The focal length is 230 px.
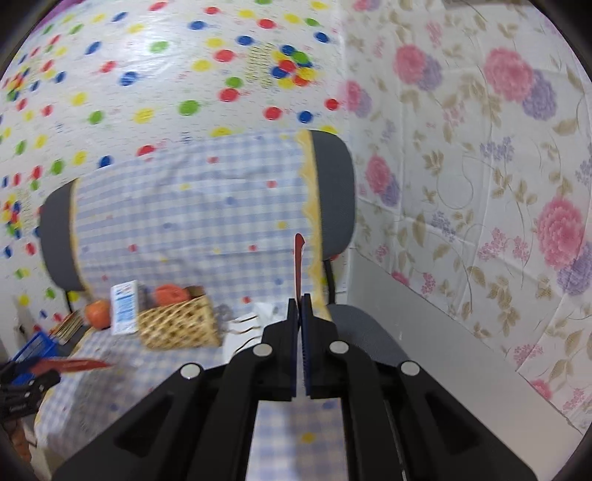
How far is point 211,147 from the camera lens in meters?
0.401

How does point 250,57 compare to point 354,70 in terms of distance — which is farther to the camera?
point 354,70

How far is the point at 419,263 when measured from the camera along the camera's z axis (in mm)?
513

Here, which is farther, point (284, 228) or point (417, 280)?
point (417, 280)

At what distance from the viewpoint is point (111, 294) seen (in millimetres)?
404

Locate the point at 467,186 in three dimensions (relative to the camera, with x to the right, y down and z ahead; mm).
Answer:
(336, -123, 340)

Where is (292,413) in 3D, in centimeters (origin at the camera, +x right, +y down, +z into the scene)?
(-0.3, 20.9, 23.7)

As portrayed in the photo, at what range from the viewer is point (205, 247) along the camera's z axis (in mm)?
417

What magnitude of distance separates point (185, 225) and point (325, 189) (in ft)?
0.913

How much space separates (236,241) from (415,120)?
0.481 metres

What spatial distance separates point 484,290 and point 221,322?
1.749ft

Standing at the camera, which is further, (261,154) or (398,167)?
(398,167)

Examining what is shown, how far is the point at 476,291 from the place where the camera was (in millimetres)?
355

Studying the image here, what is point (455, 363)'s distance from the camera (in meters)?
0.407

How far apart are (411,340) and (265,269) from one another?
0.475 m

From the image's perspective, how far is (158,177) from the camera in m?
0.375

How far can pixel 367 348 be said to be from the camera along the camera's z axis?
12.80 inches
